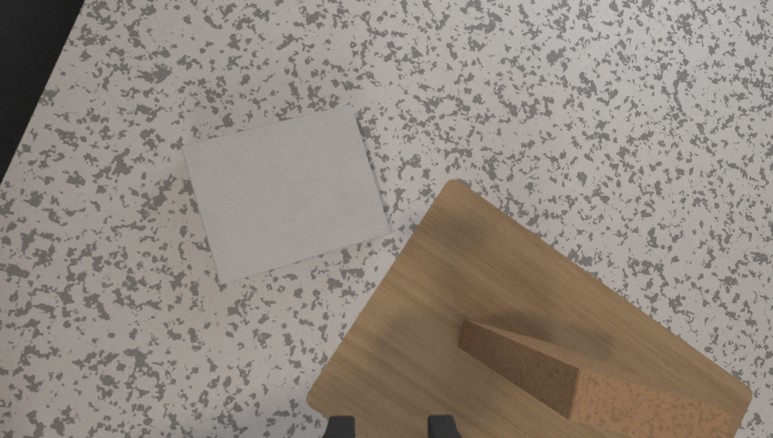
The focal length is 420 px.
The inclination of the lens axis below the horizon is 80 deg.
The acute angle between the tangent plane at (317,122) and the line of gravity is 90 deg.
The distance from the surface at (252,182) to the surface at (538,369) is 233mm.
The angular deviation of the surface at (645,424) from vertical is 90 deg.
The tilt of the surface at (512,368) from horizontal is 90 deg.
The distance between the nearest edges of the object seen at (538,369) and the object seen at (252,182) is 99mm.
